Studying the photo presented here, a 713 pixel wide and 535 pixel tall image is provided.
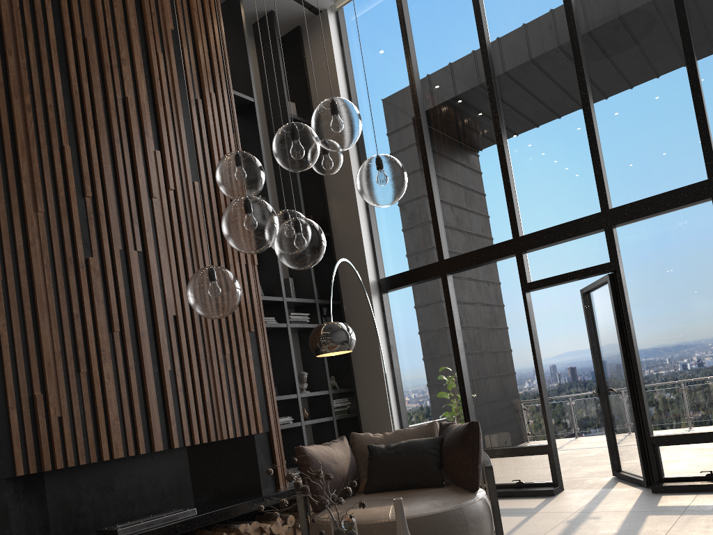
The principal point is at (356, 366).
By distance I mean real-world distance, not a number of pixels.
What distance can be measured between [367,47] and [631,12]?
2.93 meters

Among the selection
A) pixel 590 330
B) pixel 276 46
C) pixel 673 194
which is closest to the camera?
pixel 673 194

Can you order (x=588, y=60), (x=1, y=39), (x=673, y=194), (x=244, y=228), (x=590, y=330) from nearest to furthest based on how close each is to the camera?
(x=244, y=228) → (x=1, y=39) → (x=673, y=194) → (x=588, y=60) → (x=590, y=330)

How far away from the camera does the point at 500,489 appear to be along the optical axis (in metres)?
6.20

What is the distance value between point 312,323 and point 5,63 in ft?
11.8

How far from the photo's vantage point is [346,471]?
15.8 feet

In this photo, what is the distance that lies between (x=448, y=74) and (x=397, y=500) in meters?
5.60

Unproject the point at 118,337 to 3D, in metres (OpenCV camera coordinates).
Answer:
(-1.82, -0.22, 4.65)

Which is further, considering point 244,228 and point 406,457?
point 406,457

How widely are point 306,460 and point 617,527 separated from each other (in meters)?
2.26

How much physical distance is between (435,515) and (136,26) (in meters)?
4.76

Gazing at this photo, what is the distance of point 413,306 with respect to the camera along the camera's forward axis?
6897 millimetres

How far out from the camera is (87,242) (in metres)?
4.59

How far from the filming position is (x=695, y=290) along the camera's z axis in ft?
17.0

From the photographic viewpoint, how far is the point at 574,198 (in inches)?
227

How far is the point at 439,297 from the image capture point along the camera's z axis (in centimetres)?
669

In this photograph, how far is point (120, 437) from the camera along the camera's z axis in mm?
4542

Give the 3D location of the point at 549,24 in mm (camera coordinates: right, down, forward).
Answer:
(1846, -3273, 5823)

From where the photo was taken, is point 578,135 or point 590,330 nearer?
point 578,135

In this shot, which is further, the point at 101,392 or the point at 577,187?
the point at 577,187

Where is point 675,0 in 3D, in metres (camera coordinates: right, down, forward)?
(2.66, -3.05, 5.07)

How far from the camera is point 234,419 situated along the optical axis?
17.8ft

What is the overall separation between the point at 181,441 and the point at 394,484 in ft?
5.78
